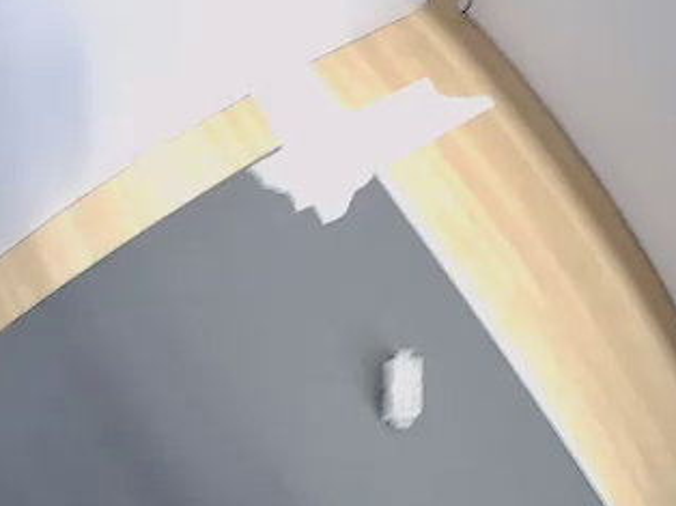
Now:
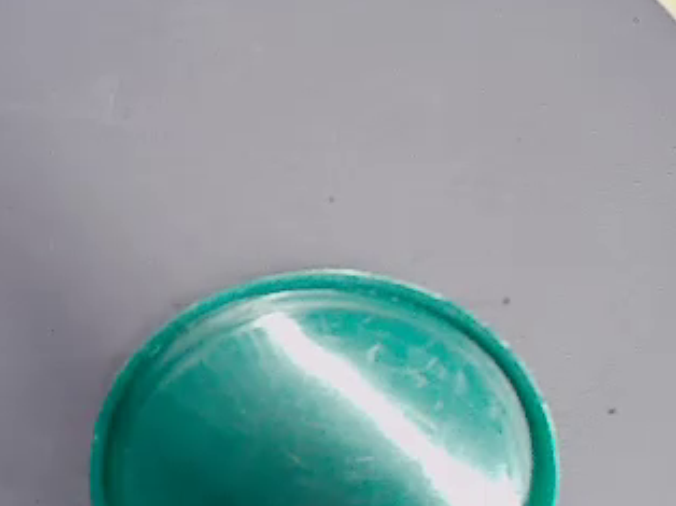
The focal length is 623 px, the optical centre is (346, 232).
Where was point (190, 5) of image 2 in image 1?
out of view
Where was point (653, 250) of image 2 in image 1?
out of view
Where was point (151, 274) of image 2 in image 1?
out of view
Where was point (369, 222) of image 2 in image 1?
out of view
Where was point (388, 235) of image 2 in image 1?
out of view
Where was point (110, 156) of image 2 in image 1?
out of view
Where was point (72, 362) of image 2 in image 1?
out of view
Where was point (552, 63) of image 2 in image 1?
out of view
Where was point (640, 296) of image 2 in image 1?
out of view
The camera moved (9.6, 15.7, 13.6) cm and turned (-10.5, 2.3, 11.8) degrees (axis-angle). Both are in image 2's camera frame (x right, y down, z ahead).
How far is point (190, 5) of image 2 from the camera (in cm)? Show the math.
In image 1: out of view, so can't triangulate
Estimated depth ≈ 11.4 cm
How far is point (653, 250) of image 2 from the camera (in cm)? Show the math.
In image 1: out of view, so can't triangulate
Estimated depth ≈ 11.7 cm
